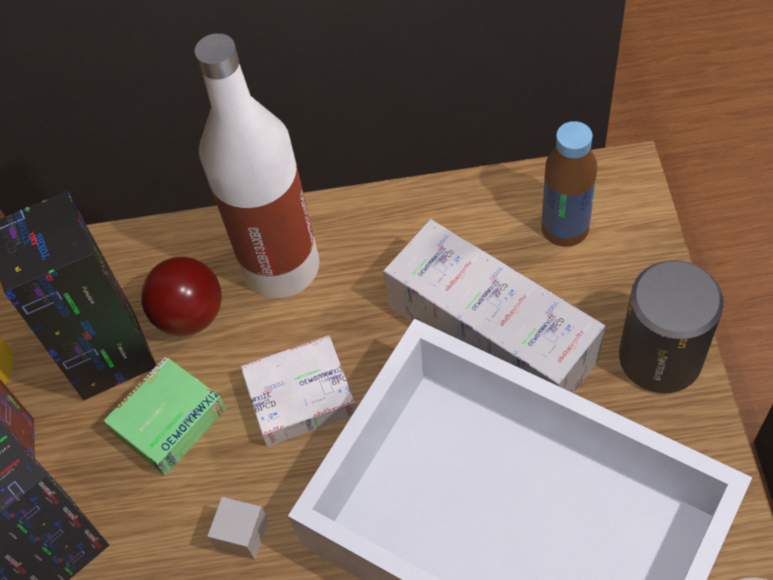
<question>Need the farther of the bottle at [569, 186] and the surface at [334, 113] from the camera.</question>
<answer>The surface at [334, 113].</answer>
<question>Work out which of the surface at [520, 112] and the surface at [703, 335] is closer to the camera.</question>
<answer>The surface at [703, 335].</answer>
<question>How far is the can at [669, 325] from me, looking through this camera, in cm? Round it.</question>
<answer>89 centimetres.</answer>
